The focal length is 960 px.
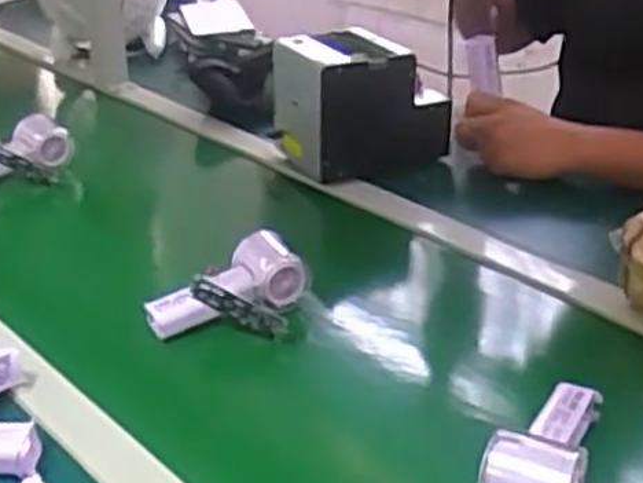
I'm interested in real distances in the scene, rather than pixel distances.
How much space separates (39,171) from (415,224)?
0.448 m

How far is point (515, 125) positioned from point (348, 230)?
230mm

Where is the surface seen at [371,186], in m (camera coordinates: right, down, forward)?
(0.058, -0.064, 1.105)

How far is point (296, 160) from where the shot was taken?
1130 mm

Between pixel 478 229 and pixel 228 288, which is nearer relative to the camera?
pixel 228 288

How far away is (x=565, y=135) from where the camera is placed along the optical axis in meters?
1.092

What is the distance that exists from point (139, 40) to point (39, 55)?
0.722 feet

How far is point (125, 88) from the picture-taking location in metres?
1.405

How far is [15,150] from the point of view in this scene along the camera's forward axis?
1169 millimetres

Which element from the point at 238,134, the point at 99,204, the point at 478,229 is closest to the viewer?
the point at 478,229

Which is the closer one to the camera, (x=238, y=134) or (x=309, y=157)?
(x=309, y=157)

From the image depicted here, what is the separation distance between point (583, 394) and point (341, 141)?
1.551 feet

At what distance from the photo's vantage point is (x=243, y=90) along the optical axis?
52.08 inches

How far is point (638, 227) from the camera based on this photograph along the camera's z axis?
86.3cm

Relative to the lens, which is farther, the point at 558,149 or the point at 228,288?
the point at 558,149

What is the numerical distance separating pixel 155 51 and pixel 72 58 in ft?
0.460

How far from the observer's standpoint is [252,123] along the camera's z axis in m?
1.252

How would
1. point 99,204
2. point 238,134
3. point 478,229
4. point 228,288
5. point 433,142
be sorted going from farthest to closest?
point 99,204 > point 238,134 > point 433,142 > point 478,229 > point 228,288

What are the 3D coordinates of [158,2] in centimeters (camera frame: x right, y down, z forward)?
(-27.3, -40.0, 157.7)

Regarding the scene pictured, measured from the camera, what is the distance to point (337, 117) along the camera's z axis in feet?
3.580

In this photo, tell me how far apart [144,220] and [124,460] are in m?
0.885

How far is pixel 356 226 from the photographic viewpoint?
1.109m

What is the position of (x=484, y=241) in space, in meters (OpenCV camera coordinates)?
(0.171, -0.001, 1.004)
